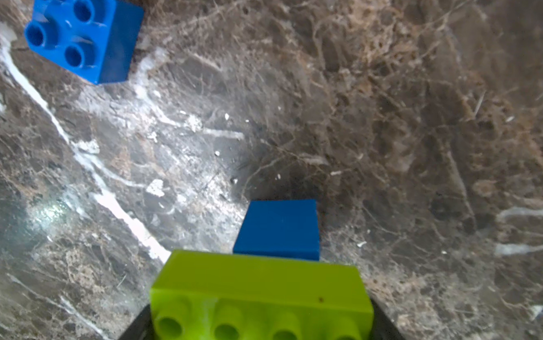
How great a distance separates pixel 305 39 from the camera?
0.365ft

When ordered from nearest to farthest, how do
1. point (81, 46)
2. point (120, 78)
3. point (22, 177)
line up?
point (81, 46), point (120, 78), point (22, 177)

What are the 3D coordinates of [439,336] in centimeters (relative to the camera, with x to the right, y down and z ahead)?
(8.7, 8.1, 15.0)

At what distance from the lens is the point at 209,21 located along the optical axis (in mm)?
113

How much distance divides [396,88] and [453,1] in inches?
1.31

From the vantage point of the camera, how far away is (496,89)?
0.363 ft

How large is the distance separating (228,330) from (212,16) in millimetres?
108

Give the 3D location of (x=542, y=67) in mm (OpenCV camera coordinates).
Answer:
(102, -36, 107)

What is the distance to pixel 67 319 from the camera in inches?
7.07

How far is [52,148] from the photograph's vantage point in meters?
0.140

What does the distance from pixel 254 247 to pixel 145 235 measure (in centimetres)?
7.9

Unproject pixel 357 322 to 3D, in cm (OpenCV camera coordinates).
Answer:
(2.4, 3.9, 7.9)

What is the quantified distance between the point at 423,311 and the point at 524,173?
0.076 meters

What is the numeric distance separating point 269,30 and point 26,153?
0.470 feet

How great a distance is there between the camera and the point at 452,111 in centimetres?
11.5

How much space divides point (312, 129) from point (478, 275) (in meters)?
0.103

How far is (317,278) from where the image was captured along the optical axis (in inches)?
3.43

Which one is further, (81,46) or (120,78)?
(120,78)

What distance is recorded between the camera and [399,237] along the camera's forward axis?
13.5 centimetres

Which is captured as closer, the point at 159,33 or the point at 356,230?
the point at 159,33

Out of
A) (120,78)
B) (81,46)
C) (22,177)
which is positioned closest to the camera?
(81,46)

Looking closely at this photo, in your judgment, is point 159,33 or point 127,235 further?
point 127,235

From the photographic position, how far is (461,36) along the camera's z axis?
10.6 cm
